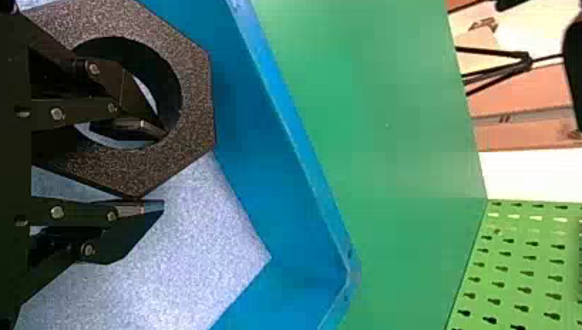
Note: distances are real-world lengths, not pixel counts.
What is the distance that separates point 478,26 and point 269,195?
2.560m

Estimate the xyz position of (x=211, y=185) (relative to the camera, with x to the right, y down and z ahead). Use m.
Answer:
(-0.067, 0.017, 0.258)

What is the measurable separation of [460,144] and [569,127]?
855mm

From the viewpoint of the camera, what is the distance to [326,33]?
394 mm

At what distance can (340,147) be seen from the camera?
16.15 inches

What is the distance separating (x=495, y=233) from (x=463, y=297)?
22.9 centimetres

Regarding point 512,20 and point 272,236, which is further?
point 512,20

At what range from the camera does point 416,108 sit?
22.84 inches

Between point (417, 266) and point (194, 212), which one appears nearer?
point (194, 212)

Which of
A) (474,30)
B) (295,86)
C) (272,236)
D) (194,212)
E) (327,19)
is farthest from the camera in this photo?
(474,30)

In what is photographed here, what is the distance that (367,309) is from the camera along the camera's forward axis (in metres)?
0.449

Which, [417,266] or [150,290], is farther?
[417,266]

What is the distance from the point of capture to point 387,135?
0.501 meters

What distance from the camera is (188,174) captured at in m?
0.244

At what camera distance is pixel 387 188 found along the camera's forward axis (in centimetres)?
49.7

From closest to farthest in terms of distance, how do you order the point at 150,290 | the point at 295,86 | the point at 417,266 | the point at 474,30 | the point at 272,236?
1. the point at 150,290
2. the point at 272,236
3. the point at 295,86
4. the point at 417,266
5. the point at 474,30

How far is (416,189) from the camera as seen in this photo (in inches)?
22.52

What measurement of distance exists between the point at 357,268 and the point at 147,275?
166 millimetres

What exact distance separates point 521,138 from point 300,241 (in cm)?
144.3

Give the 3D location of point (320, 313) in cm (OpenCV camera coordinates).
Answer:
(2.3, 11.7, 23.9)

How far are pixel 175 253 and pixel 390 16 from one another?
49.8cm

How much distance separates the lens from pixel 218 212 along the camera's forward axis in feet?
0.857

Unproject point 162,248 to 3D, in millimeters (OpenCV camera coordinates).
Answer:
(-95, 62, 227)
